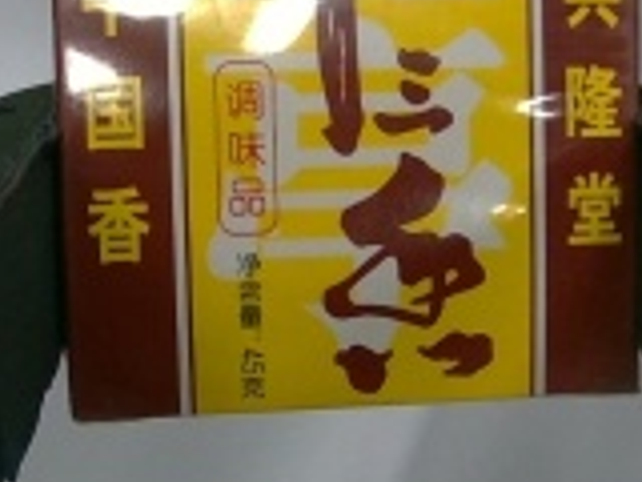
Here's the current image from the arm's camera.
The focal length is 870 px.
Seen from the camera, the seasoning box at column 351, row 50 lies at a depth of 8.3 cm.
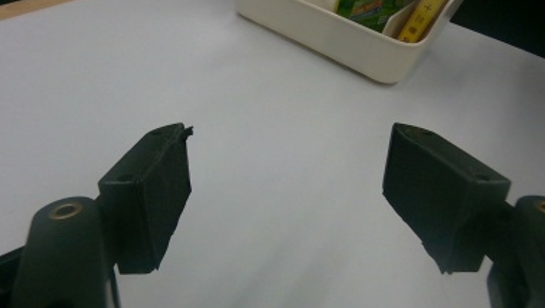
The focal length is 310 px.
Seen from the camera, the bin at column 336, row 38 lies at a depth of 31.3 cm.
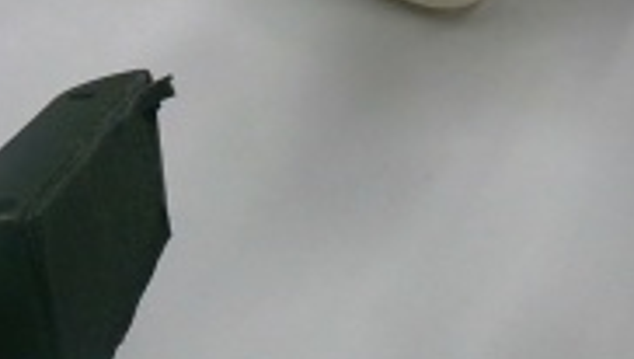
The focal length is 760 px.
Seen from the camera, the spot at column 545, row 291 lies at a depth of 20.7 cm.
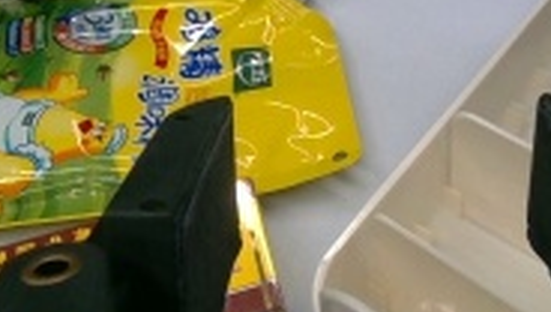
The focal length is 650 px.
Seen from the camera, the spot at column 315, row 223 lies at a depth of 27.4 cm.
